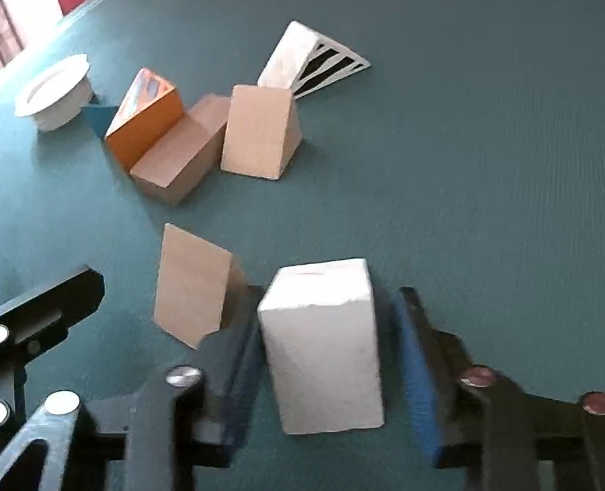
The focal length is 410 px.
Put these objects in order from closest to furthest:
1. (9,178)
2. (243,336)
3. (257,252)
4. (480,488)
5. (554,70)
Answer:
(480,488)
(243,336)
(257,252)
(554,70)
(9,178)

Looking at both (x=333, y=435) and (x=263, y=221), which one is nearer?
(x=333, y=435)

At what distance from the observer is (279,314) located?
4.09 inches

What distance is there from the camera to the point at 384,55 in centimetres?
21.1

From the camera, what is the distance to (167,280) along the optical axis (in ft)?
0.440

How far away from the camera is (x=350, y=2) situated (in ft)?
0.847

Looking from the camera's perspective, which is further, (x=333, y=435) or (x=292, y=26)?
(x=292, y=26)

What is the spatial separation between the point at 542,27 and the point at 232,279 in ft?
0.806

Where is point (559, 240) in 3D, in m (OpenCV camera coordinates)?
(0.092, 0.001, 0.129)

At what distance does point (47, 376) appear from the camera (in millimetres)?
136

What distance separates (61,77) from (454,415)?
0.978 feet

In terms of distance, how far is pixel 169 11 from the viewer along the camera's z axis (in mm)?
313

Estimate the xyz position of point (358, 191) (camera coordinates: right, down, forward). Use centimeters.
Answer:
(2.2, -2.1, 15.9)

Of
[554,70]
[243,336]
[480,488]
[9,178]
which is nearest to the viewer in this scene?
[480,488]

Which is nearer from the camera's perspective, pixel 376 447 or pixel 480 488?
pixel 480 488

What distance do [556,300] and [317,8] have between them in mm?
248

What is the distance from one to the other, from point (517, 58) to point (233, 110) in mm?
158

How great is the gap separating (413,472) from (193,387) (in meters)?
0.067

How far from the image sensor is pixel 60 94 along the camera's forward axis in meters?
0.219

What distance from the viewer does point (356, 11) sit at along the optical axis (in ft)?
0.815

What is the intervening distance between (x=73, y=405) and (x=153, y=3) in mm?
393

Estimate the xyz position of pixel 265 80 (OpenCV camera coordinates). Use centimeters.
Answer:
(-2.1, -8.7, 20.7)

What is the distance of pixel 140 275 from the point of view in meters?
0.156
